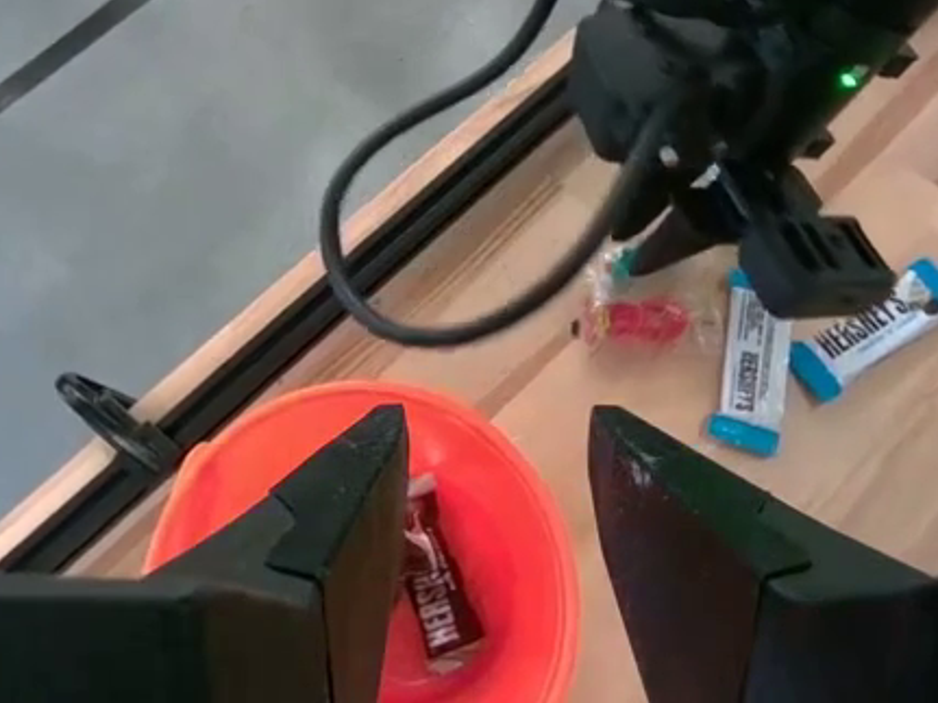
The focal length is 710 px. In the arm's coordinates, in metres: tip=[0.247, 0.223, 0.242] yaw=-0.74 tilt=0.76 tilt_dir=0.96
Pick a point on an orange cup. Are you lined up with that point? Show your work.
Orange cup: pixel (514, 532)
Spot straight below the gripper: (524, 537)
Offset right in the picture ≈ -0.003 m
Offset up in the picture ≈ 0.002 m
Picture right, in the arm's axes = (cos(yaw), sin(yaw)) = (cos(-0.74), sin(-0.74)) = (0.738, -0.674)
Picture up, in the arm's axes = (-sin(yaw), cos(yaw)) = (0.674, 0.738)
Move = offset right × picture right + offset up × picture up = -0.003 × (0.738, -0.674) + 0.002 × (0.674, 0.738) = (-0.001, 0.003) m
Target = tip + move = (0.247, 0.223) + (-0.001, 0.003) = (0.246, 0.226) m
Distance to move = √((-0.001)² + 0.003²) = 0.003 m
Lined up (within 0.02 m)? 0.003 < 0.02, so yes
